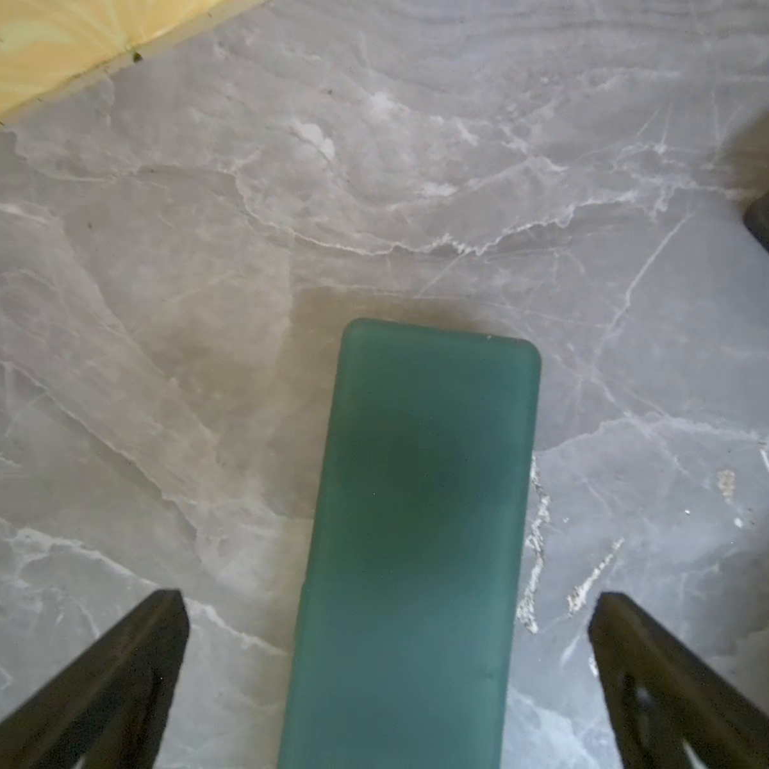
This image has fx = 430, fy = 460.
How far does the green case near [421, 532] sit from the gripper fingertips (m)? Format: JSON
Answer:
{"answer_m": 0.047}
